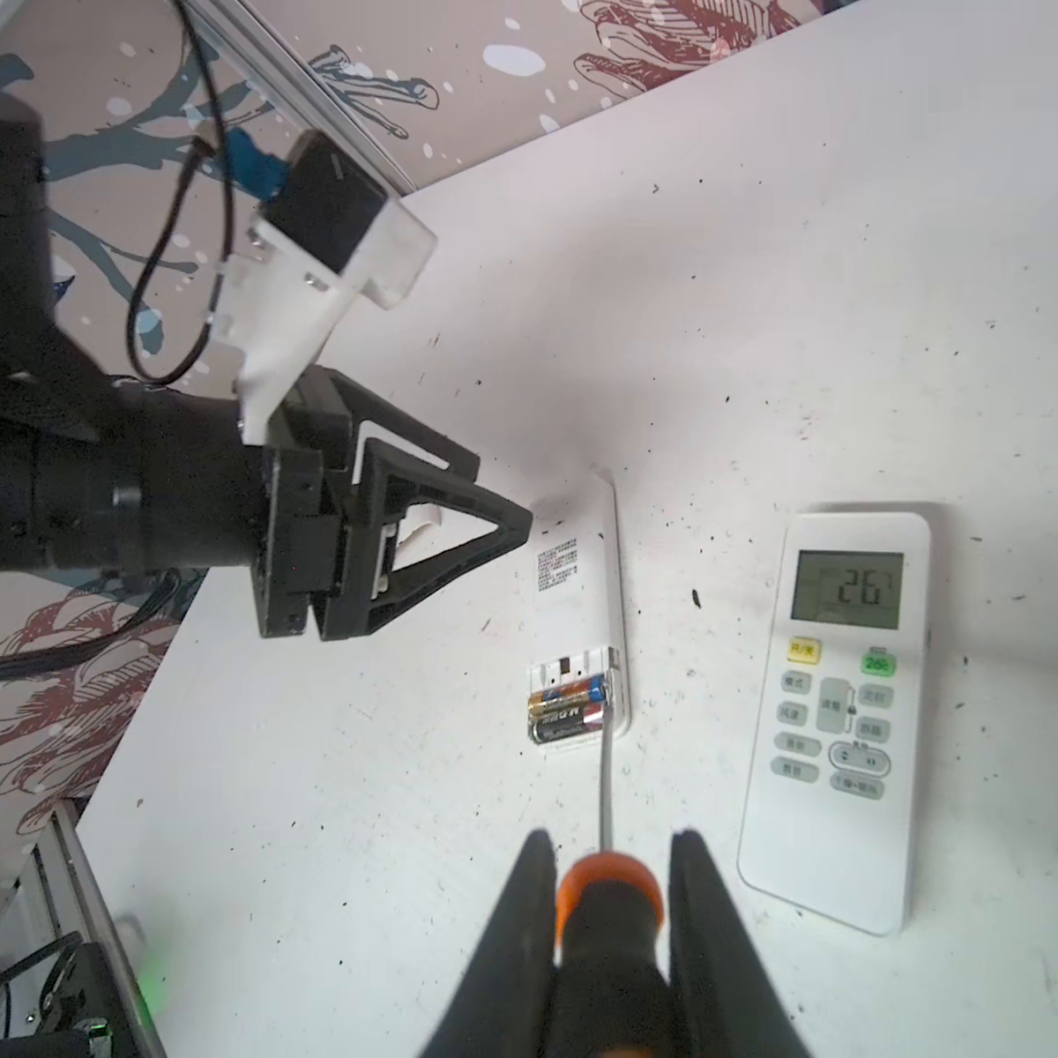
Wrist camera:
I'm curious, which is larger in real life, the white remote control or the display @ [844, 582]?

The white remote control

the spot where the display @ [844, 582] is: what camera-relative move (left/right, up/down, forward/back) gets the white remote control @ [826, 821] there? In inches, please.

Right 0.7 inches, then up 2.8 inches, then forward 1.1 inches

